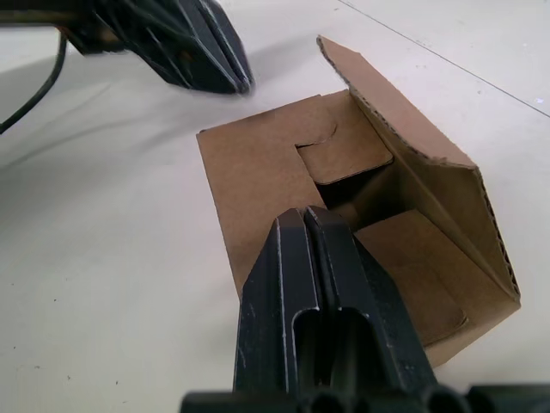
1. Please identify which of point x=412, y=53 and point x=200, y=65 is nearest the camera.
point x=200, y=65
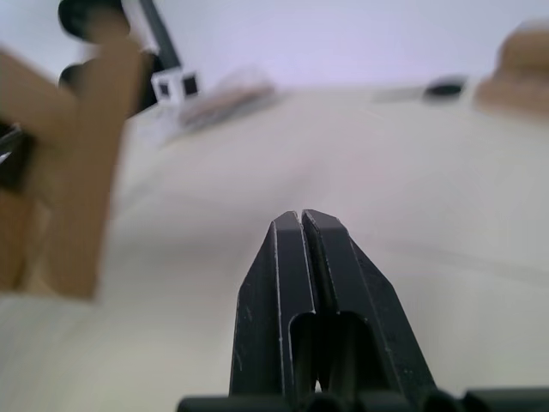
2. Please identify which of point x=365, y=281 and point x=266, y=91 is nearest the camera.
point x=365, y=281
